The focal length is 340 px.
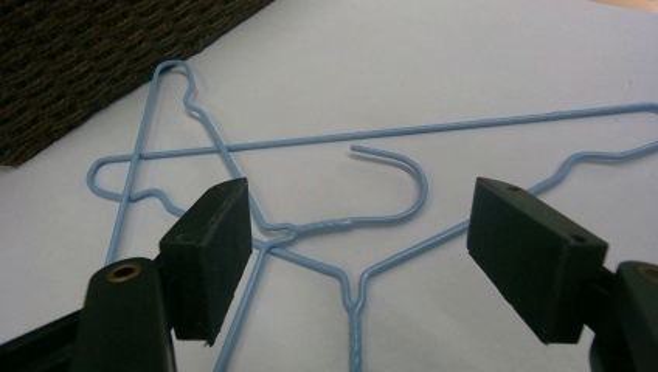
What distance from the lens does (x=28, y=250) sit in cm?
22.5

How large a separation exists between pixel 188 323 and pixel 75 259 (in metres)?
0.20

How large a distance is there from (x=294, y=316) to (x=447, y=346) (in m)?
0.08

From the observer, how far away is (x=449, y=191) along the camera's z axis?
0.20 meters

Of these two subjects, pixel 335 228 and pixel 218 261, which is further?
pixel 335 228

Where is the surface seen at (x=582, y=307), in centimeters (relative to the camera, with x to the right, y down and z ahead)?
(5.3, 2.6, 7.0)

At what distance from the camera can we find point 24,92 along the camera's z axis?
253mm

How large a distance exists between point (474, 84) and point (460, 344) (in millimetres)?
183

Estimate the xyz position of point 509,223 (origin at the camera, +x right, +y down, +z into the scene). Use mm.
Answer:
(45, 10, 84)

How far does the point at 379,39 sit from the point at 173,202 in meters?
0.22

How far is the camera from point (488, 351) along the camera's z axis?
0.500ft

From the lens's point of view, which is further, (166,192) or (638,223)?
(166,192)

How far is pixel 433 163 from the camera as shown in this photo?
0.21 m

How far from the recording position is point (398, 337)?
162 mm

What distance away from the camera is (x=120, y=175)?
9.94 inches

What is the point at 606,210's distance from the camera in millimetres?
180

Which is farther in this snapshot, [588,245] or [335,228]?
[335,228]

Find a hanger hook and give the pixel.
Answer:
(412, 166)
